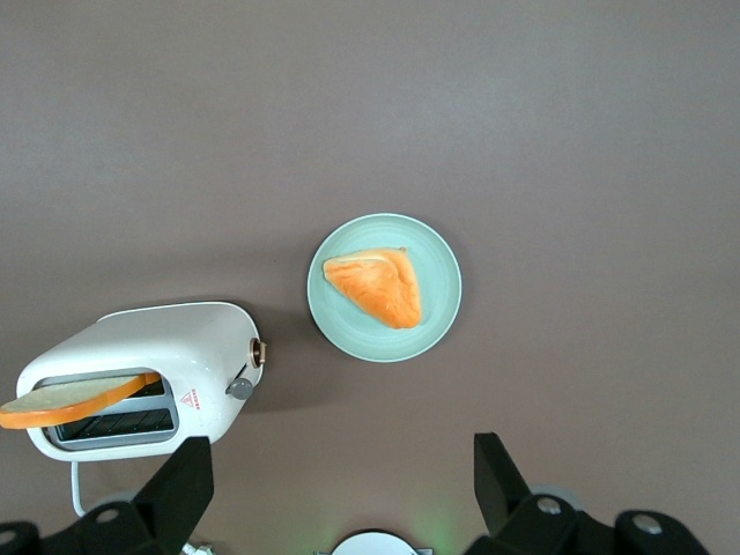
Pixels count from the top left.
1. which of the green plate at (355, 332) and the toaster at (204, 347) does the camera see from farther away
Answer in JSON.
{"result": "green plate"}
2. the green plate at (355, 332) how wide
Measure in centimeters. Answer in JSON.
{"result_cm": 20.0}
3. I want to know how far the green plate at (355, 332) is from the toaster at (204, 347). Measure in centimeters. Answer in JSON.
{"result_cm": 20.5}
